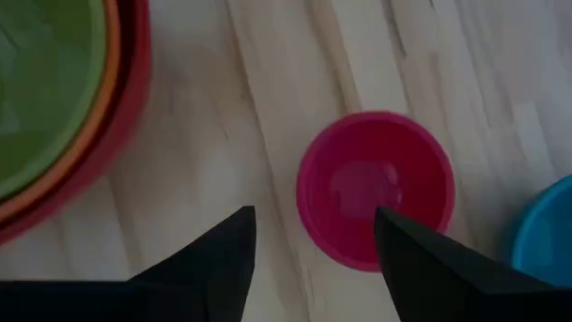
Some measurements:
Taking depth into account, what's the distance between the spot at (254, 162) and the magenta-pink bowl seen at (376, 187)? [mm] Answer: 108 mm
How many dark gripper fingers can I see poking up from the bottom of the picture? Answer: There are two dark gripper fingers.
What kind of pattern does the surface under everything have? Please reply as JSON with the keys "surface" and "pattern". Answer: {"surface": "table", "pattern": "wood grain with light and darker streaks"}
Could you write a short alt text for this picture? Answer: A dim view from above of a pink bowl, a blue rounded item and a stack of colourful bowls on a wooden table, with dark gripper fingers in front.
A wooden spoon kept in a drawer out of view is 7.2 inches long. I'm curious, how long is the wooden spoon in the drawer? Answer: The wooden spoon is 7.2 inches long.
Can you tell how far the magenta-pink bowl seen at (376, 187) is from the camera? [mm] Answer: 264 mm
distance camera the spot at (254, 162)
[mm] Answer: 270 mm
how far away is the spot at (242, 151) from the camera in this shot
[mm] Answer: 271 mm
